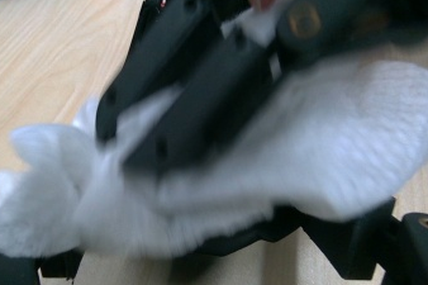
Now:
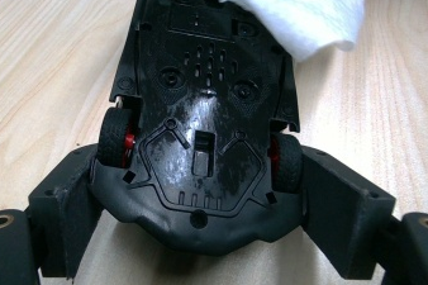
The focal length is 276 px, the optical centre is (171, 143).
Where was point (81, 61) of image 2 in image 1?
[33, 110]
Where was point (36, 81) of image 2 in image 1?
out of view
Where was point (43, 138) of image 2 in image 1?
out of view
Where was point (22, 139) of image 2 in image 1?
out of view
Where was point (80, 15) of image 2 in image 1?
[36, 61]
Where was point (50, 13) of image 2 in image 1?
[6, 57]
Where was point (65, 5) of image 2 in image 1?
[22, 49]
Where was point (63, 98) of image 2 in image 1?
[11, 150]
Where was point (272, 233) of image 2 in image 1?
on the gripper
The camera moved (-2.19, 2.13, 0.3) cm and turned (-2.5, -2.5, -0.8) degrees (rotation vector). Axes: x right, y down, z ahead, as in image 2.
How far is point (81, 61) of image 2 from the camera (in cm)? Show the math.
In image 1: (33, 110)
Lens distortion: small
Without the rotation = (33, 110) rotated by (2.5, 2.5, 0.8) degrees = (47, 97)
Parallax in y = 97 - 61 = 36 px
Pixels from centre = 97 - 143 = -46 px
Depth = (focal length * move down - pixels from centre * move ahead) / parallax = (276 * 2.13 - (-46) * 0.3) / 36 = (587.88 - (-13.8)) / 36 = 601.68 / 36 = 16.7 cm
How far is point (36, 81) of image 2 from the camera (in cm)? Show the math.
In image 1: out of view, so can't triangulate
Depth: about 16.2 cm
